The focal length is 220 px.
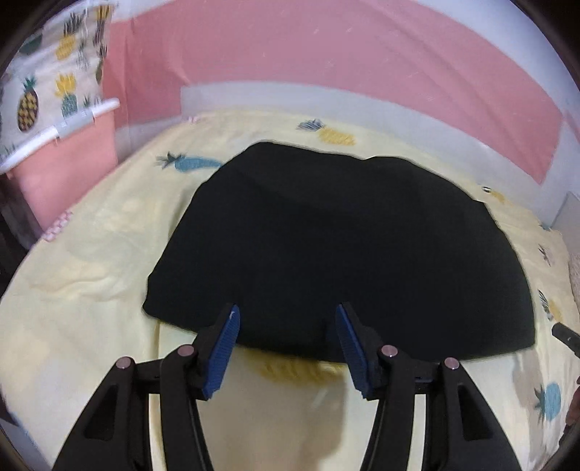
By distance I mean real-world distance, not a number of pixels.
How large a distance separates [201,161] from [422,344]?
1.598 ft

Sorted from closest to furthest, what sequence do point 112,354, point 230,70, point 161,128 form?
point 112,354 < point 230,70 < point 161,128

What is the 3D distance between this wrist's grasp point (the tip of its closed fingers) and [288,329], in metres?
0.030

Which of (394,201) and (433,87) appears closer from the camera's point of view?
(394,201)

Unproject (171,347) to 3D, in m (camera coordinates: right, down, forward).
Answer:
(-0.101, 0.087, 0.163)

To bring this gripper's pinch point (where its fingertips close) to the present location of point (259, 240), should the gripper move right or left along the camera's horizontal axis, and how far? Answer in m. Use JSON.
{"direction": "left", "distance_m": 0.023}

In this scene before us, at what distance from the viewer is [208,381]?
0.208 ft

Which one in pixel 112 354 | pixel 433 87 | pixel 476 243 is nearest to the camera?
pixel 112 354

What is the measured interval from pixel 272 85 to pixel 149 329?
2.576 feet

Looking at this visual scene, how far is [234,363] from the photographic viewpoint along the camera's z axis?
0.546 ft

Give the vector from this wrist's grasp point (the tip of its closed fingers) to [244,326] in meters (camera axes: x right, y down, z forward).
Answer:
(-0.030, 0.021, 0.021)

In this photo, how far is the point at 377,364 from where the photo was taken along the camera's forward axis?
6.8cm

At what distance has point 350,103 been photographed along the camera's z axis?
0.618 metres

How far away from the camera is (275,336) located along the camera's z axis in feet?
0.494

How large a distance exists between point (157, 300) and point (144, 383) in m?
0.114

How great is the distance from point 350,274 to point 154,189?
1.166ft

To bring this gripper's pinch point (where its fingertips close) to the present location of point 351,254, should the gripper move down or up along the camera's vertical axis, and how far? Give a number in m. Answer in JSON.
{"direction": "up", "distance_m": 0.030}

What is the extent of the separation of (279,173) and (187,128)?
52.2cm

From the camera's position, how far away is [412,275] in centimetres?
17.3

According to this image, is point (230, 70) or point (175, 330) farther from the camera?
point (230, 70)

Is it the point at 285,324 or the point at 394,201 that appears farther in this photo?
the point at 394,201

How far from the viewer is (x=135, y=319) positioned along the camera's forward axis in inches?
6.74

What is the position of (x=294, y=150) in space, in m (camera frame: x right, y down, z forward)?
(0.011, -0.147, 0.312)

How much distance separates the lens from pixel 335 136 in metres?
0.601

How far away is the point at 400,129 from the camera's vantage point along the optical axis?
0.630m

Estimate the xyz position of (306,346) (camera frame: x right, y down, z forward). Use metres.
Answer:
(0.014, 0.071, 0.151)

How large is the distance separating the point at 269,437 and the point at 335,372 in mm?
80
